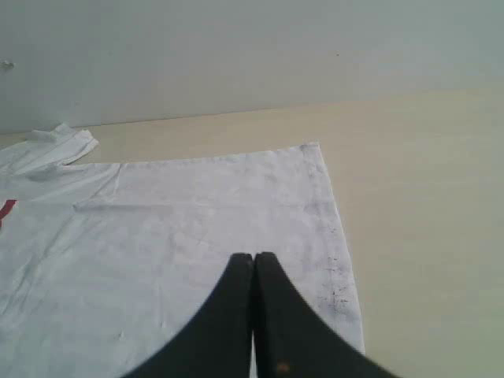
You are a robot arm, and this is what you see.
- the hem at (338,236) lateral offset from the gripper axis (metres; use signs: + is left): -0.088
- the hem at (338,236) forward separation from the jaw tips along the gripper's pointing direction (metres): 0.239
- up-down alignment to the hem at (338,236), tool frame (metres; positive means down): 0.119
